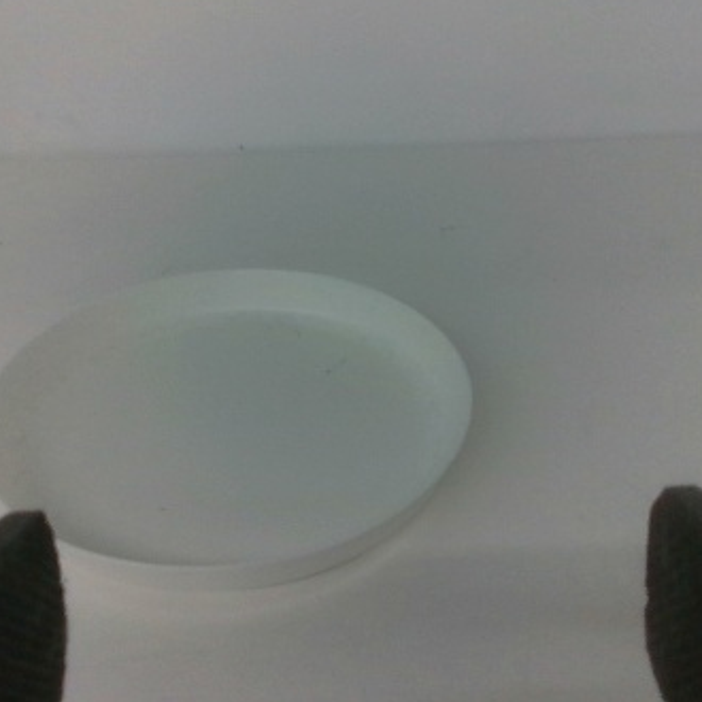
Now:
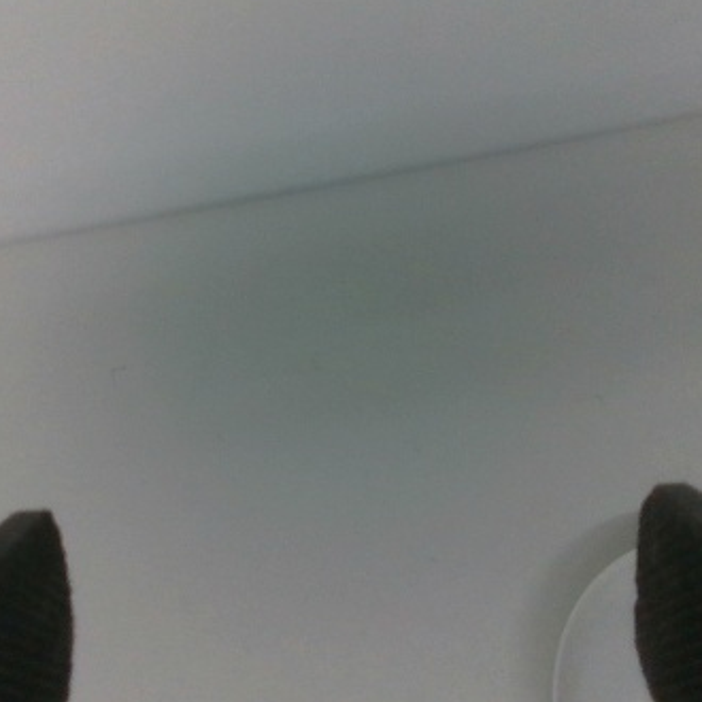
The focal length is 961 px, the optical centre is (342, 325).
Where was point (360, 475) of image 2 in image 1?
out of view
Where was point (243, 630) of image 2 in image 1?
[578, 407]
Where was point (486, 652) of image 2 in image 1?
out of view
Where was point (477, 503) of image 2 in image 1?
out of view
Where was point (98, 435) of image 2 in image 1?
[421, 255]
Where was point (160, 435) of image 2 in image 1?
[486, 262]
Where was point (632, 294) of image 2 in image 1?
out of view
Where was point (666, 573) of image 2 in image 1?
on the gripper
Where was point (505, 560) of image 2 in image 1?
out of view
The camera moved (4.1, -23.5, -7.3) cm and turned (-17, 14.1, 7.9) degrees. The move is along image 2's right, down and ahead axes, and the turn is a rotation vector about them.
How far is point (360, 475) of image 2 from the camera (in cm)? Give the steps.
In image 1: out of view, so can't triangulate
Depth ≈ 51.8 cm
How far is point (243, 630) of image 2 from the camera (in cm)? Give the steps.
In image 1: (578, 407)
Lens distortion: small
Without the rotation = (578, 407) rotated by (17, -14.1, -7.9) degrees = (328, 103)
Shift in y = 103 - 630 = -527 px
Pixels from centre = 103 - 325 = -222 px
Depth = (focal length × move down - pixels from centre × move ahead) / shift = (961 × (-23.5) - (-222) × (-7.3)) / (-527) = (-22583.5 - 1620.6) / (-527) = -24204.1 / (-527) = 45.9 cm
